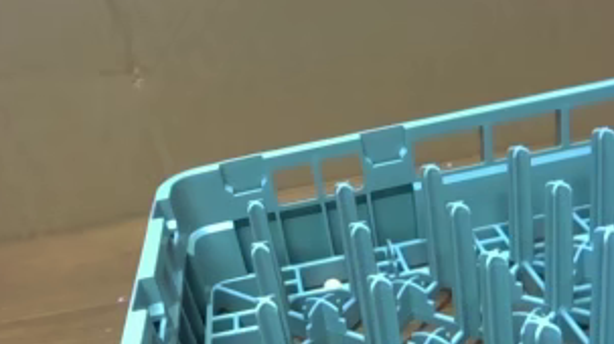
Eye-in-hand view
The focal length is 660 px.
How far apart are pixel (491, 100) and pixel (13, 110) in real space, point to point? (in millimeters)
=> 441 millimeters
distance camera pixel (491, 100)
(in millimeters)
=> 618 millimeters
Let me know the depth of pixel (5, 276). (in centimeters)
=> 58.1 centimeters
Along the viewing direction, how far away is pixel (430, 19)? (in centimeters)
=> 58.6 centimeters
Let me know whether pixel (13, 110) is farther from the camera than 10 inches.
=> yes
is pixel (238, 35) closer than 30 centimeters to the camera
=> no
